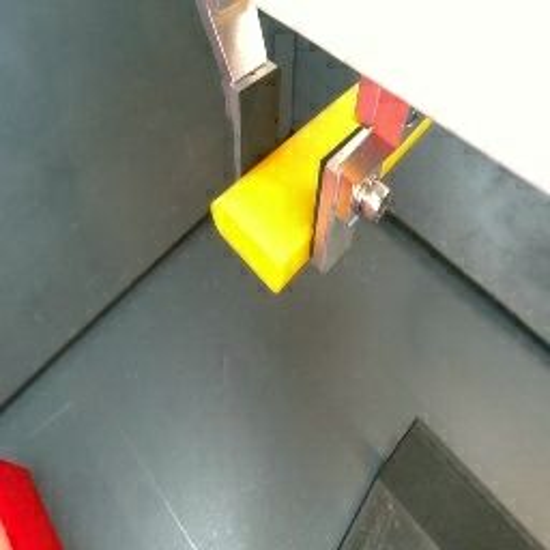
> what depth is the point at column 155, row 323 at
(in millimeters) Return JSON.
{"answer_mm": 265}
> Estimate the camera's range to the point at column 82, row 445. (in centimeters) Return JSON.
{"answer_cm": 22.7}
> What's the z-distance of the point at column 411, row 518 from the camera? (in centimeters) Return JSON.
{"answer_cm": 20.7}
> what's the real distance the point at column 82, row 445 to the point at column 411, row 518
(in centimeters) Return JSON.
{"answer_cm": 21.8}
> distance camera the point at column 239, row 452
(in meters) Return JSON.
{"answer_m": 0.228}
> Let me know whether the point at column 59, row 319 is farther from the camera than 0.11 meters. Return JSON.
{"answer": true}
